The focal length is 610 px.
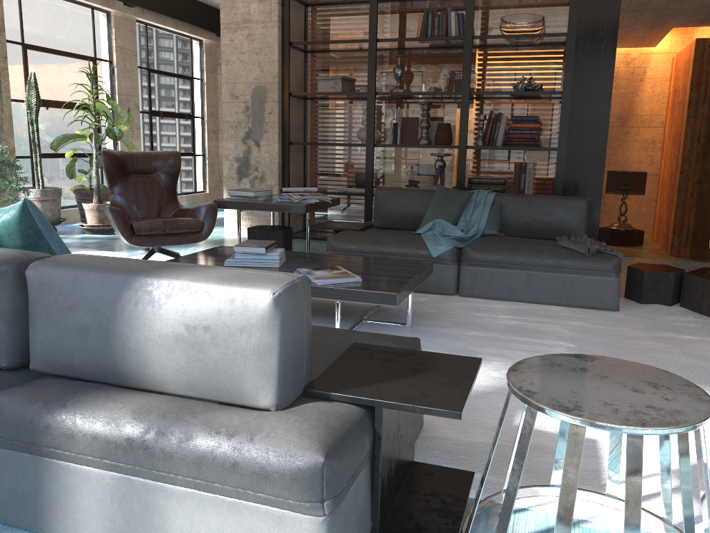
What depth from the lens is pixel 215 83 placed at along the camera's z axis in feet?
34.9

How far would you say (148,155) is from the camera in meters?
5.23

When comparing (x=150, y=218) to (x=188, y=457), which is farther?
(x=150, y=218)

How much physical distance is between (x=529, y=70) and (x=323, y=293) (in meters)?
4.28

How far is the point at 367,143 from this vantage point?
248 inches

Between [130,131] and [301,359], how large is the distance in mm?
7987

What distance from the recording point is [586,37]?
550 centimetres

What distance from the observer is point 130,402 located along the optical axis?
1.53 meters

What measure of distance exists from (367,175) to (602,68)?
2405 mm

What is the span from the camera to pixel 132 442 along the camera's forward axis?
4.78 ft

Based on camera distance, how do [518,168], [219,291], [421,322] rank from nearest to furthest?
[219,291], [421,322], [518,168]

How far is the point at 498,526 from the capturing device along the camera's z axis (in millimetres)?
1399

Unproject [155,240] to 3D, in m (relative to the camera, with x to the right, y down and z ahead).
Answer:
(-1.48, -0.19, 4.58)

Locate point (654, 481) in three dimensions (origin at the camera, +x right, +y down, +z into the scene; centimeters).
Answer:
(94, 68, 193)

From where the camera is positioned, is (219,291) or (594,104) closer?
(219,291)

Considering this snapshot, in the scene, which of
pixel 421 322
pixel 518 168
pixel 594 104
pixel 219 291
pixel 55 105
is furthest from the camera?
pixel 55 105

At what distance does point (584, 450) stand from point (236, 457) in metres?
1.31

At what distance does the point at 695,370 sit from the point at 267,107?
16.0ft

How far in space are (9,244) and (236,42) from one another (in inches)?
199

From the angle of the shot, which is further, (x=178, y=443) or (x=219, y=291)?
(x=219, y=291)

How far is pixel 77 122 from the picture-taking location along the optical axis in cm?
778

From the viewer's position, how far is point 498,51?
6.34m

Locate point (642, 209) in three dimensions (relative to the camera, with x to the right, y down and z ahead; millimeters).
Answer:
(5021, -987, 10742)
